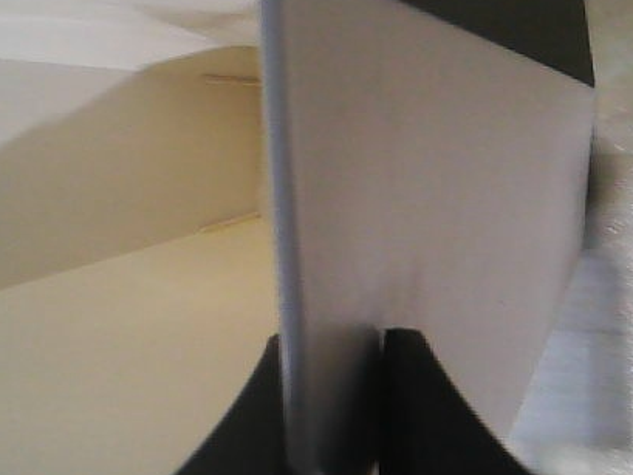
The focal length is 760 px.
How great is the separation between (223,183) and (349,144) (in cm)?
50.1

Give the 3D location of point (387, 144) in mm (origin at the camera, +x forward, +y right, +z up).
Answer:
(123, 12, 15)

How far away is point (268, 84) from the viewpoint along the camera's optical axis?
0.09 meters

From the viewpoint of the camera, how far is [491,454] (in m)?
0.08

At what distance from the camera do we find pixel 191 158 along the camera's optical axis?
0.55 meters

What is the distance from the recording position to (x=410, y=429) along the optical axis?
0.291ft

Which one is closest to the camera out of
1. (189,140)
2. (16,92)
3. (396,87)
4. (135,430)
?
(396,87)

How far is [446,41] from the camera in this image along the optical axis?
148 mm

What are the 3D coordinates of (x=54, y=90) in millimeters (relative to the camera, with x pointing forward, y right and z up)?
(441, -149, 84)

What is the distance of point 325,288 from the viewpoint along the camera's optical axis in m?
0.10

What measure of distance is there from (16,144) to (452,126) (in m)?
0.33

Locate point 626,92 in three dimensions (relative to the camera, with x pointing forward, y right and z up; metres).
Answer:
(0.573, 0.235, 0.111)

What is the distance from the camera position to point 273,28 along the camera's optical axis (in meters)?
0.09

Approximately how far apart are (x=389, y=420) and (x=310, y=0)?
5.5 cm

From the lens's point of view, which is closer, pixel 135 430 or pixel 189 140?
pixel 135 430

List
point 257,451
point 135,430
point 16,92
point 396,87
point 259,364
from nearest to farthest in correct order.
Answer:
point 257,451 → point 259,364 → point 396,87 → point 135,430 → point 16,92

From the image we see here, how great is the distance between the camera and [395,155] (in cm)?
12.6

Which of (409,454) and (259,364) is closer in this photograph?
(409,454)

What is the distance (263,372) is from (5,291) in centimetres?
34.7

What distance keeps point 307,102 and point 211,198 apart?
49.2 cm

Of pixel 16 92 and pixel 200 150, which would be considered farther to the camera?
pixel 200 150

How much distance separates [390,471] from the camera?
10.1 cm

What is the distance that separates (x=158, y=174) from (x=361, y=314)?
0.42 meters
